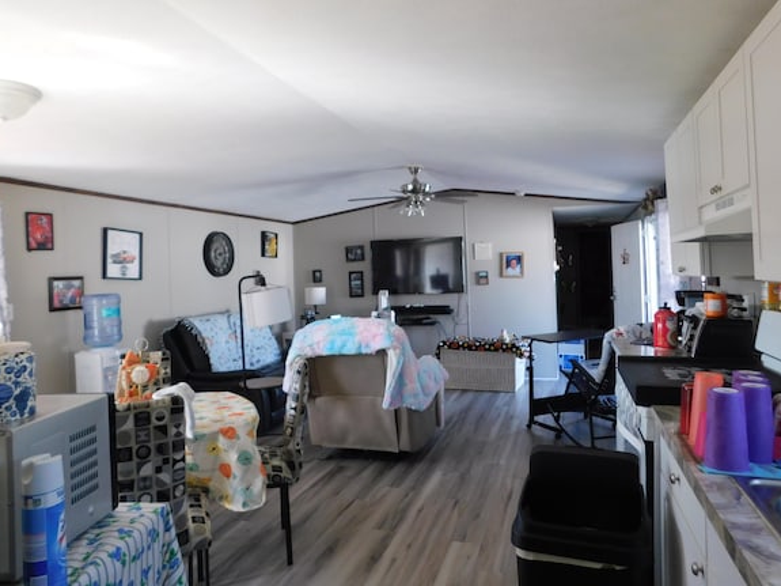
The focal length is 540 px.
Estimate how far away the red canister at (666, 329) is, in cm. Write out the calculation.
Endpoints: (665, 303), (664, 349)
True span ≈ 27.6 cm
Apparent span = √((665 − 664)² + (349 − 303)²) = 46 px
Depth = focal length × true span / apparent span = 540 × 27.6 / 46 = 324.0 cm
